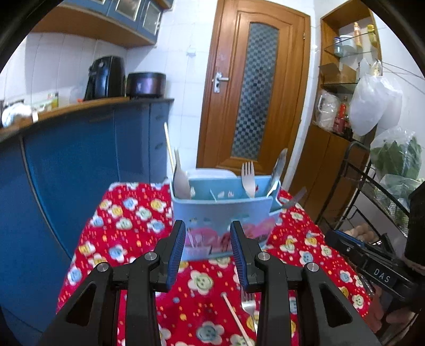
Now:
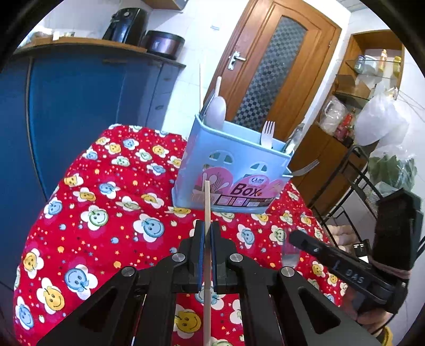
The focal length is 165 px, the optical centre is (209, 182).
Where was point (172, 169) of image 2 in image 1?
[170, 223]
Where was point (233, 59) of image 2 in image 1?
[217, 81]
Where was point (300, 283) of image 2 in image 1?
on the gripper
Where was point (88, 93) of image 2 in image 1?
[84, 155]
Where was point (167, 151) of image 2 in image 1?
[165, 203]
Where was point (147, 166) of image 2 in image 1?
[148, 225]
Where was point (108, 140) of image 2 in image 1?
[110, 203]
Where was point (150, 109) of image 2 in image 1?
[149, 151]
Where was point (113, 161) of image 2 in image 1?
[117, 225]
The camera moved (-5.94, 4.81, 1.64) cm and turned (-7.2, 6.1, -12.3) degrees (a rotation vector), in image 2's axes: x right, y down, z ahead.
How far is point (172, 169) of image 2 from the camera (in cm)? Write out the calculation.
In image 1: (170, 223)
Lens distortion: small
Without the rotation = (170, 223) rotated by (7.2, -6.1, 12.3) degrees = (146, 191)
Shift in x = 146 - 172 = -26 px
Pixels from centre = 146 - 209 = -63 px
Depth = (focal length × move right - pixels from centre × move ahead) / shift = (165 × (-5.94) - (-63) × 1.64) / (-26) = (-980.1 - (-103.32)) / (-26) = -876.78 / (-26) = 33.7 cm
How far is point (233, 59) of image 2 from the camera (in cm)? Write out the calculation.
In image 1: (217, 81)
Lens distortion: too large to triangulate
Estimated depth ≈ 102.8 cm
